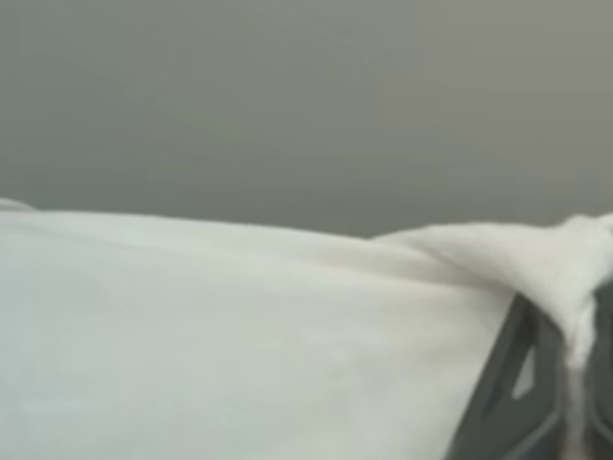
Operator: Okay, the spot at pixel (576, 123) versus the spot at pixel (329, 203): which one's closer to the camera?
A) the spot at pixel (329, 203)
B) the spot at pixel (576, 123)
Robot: B) the spot at pixel (576, 123)
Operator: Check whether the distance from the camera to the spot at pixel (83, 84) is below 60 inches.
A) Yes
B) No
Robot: A) Yes
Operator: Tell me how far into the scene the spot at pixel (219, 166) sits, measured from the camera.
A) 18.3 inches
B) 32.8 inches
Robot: B) 32.8 inches
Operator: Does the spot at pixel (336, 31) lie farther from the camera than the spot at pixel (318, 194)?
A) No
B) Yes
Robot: A) No
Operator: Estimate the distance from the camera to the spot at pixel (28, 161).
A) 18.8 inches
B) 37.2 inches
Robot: B) 37.2 inches
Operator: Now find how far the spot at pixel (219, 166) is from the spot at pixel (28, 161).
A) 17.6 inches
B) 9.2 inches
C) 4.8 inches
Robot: B) 9.2 inches
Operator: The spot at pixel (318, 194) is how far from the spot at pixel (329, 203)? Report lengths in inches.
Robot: 0.6 inches.
